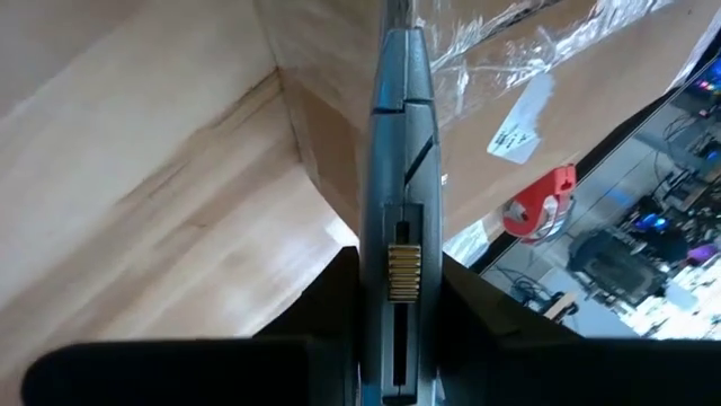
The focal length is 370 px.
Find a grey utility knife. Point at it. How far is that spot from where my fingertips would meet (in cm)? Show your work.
Where the fingertips would meet: pixel (394, 265), depth ≈ 10.9 cm
Grey utility knife: pixel (400, 135), depth ≈ 7.8 cm
Forward = object depth − fingertip depth = 7.8 − 10.9 = -3.1 cm
Right of the fingertips ≈ -0.2 cm
Down from the fingertips ≈ -3.3 cm
Straight-line distance = √(forward² + right² + down²) = √((-3.1)² + (-0.2)² + (-3.3)²) = 4.5 cm
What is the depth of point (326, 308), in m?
0.068
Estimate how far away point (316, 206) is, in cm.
25.4
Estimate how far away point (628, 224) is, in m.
3.254
